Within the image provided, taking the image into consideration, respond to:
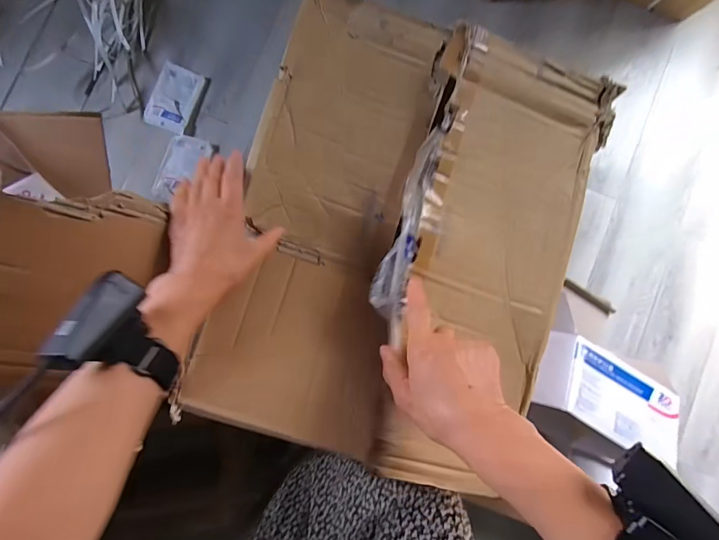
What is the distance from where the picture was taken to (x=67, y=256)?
0.340 m

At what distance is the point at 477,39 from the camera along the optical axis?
1.539 feet

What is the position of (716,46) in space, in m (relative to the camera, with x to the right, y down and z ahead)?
(0.940, -0.593, 1.047)

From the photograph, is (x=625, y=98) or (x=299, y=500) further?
(x=625, y=98)

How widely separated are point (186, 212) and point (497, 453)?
34.6 centimetres

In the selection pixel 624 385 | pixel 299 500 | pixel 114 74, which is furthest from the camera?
pixel 114 74

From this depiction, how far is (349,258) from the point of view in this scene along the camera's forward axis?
19.47 inches

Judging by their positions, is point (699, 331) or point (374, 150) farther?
point (699, 331)

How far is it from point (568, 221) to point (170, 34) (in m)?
1.162

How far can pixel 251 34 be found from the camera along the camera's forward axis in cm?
106.1

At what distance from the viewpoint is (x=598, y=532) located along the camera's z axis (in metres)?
0.270

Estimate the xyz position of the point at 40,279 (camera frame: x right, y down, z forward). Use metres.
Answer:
(-0.289, 0.008, 0.335)

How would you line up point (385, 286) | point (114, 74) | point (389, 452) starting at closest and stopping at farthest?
1. point (389, 452)
2. point (385, 286)
3. point (114, 74)

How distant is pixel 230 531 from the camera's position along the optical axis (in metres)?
0.938

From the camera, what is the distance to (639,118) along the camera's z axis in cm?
105.6

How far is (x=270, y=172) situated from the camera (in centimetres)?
46.2

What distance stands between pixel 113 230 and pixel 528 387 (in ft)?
1.591

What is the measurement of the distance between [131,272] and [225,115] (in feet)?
2.822

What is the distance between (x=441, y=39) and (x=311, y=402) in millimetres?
471

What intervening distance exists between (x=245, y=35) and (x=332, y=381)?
1045 mm

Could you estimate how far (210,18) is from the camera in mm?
1057

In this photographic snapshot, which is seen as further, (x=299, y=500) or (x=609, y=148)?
(x=609, y=148)

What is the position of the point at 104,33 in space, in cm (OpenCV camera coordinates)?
(-67.5, -62.4, 96.2)
